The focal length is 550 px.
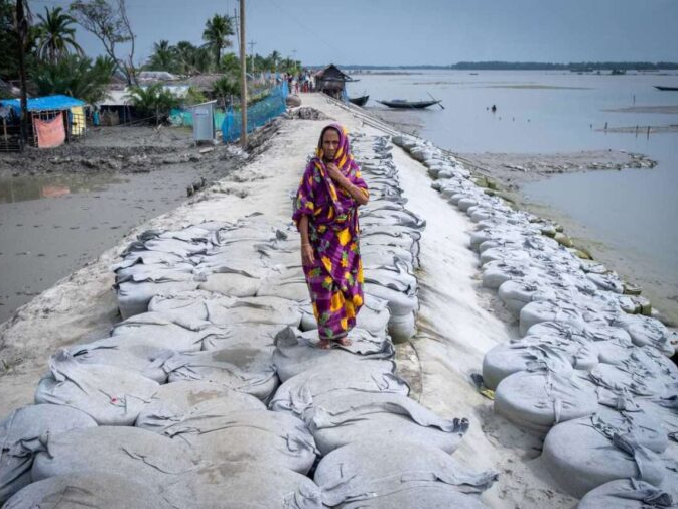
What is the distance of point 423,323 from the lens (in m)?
4.40

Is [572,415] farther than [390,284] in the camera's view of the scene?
No

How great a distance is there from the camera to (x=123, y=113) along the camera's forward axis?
2558cm

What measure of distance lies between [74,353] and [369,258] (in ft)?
7.70

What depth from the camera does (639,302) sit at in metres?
6.56

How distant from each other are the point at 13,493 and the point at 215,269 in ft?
7.89

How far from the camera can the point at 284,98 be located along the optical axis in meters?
22.2

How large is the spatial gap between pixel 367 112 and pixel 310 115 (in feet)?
39.5

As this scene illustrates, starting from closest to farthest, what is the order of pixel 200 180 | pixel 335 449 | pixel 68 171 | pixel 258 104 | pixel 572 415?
pixel 335 449
pixel 572 415
pixel 200 180
pixel 68 171
pixel 258 104

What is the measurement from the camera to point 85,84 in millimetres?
22386

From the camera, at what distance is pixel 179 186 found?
1325 cm

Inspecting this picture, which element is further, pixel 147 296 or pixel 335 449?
pixel 147 296

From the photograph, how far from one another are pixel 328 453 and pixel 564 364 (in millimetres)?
1837

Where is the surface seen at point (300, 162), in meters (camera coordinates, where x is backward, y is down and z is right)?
(-11.45, -1.90, -0.80)

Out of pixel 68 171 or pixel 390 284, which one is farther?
pixel 68 171

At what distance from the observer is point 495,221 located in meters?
8.55

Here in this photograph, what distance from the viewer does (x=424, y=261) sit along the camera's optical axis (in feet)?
19.2

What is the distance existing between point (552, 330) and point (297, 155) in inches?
351

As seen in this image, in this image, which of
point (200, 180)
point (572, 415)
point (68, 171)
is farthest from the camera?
point (68, 171)

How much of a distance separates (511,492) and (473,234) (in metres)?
5.26

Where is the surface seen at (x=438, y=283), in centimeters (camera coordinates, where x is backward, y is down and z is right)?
(-548, 29, 98)

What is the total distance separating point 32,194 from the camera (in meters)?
12.7

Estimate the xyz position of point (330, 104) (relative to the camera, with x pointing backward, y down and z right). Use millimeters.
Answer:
(-27467, -7467, -407)
